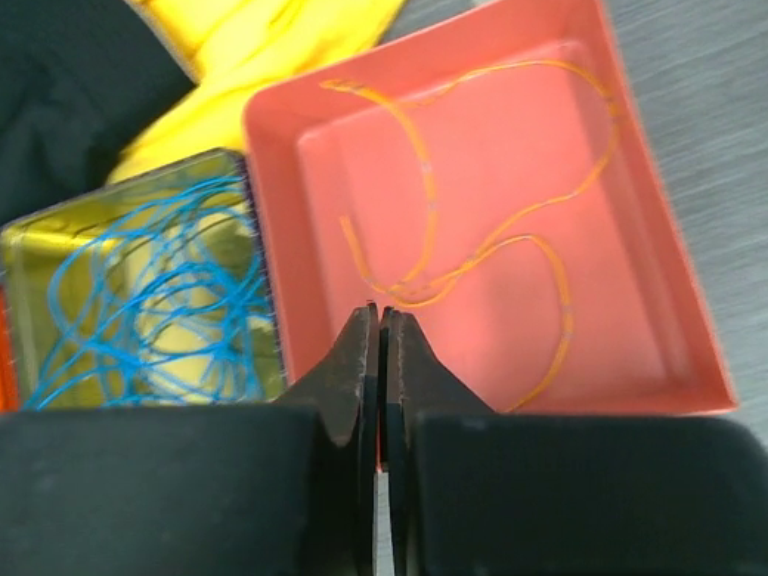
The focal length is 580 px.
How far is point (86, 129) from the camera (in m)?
0.337
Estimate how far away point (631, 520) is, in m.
0.031
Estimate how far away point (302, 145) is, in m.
0.349
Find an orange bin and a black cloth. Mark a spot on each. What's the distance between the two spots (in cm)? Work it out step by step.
Orange bin: pixel (460, 176), depth ≈ 32.1 cm
Black cloth: pixel (46, 70), depth ≈ 33.9 cm
Difference across the image ≈ 25.2 cm
Depth difference = 33.9 - 32.1 = 1.8 cm
Straight-line distance = √(difference across the image² + depth difference²) = √(25.2² + 1.8²) = 25.3 cm
